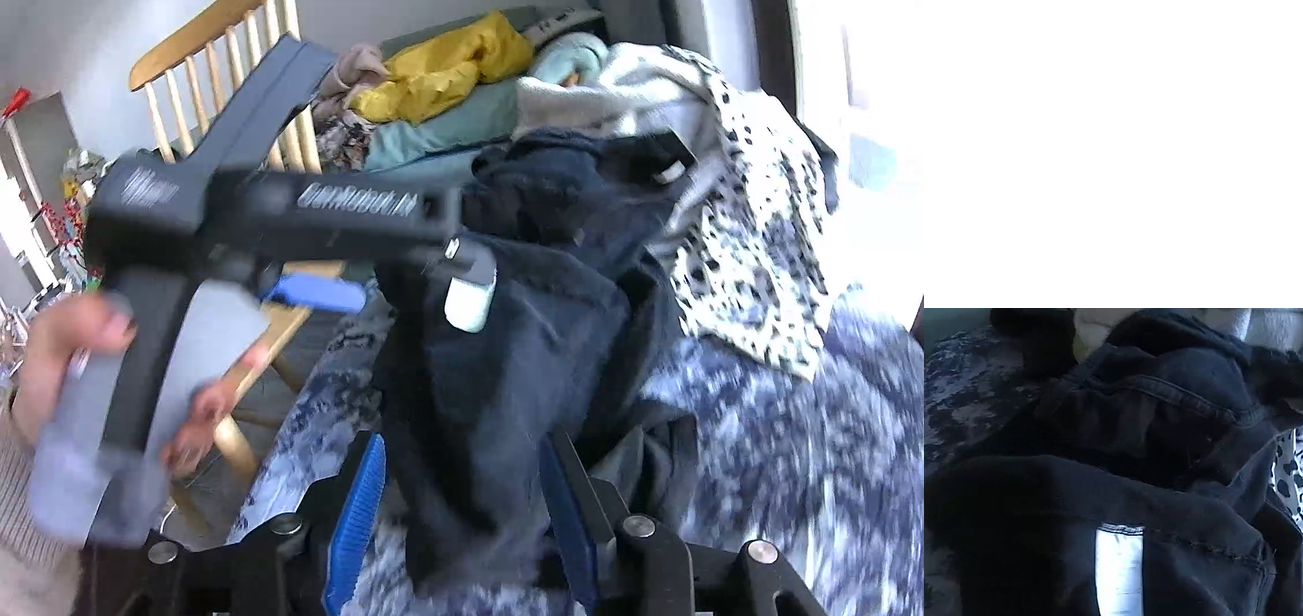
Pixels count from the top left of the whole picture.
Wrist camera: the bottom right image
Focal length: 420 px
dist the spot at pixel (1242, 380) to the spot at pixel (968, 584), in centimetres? 22.3 centimetres
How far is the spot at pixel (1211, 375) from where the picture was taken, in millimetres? 229 millimetres
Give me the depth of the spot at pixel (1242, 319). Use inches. 11.2 inches
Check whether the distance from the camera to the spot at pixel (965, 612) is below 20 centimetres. No
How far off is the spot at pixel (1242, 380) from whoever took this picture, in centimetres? 24.2 centimetres
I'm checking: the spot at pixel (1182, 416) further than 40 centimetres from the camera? No
